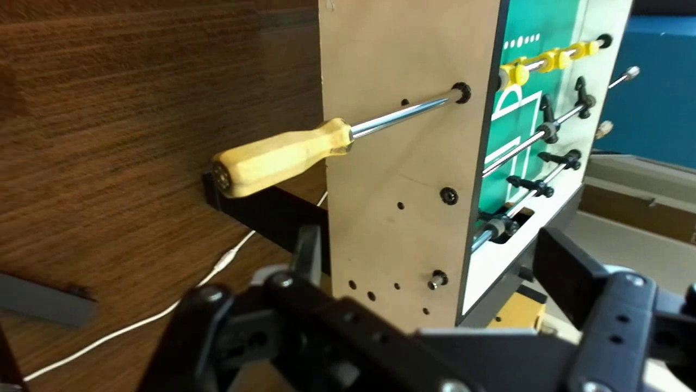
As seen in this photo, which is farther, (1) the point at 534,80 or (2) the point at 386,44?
(1) the point at 534,80

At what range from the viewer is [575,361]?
78 mm

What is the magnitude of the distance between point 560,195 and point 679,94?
119.4 cm

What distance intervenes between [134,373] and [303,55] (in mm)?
1176

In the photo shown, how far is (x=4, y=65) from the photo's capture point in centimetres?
83.2

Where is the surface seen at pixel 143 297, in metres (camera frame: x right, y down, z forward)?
(-0.631, 0.305, 1.218)

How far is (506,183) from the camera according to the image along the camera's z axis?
0.96 m

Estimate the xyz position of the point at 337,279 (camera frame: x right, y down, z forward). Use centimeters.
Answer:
(-2.8, 17.8, 87.1)

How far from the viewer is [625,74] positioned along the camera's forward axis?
4.465 feet

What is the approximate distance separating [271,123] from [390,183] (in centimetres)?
81.3

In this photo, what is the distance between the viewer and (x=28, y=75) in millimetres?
865

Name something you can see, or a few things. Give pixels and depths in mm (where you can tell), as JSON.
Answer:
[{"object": "white cable", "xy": [219, 267]}, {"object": "rod", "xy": [283, 158], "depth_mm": 308}]

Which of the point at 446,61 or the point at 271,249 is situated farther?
the point at 271,249

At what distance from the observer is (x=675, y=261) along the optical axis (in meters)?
3.90

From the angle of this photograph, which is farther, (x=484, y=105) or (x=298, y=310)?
(x=484, y=105)

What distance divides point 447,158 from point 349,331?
50.6 centimetres

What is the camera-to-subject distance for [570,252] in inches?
5.37

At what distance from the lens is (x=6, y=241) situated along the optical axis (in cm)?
92.2
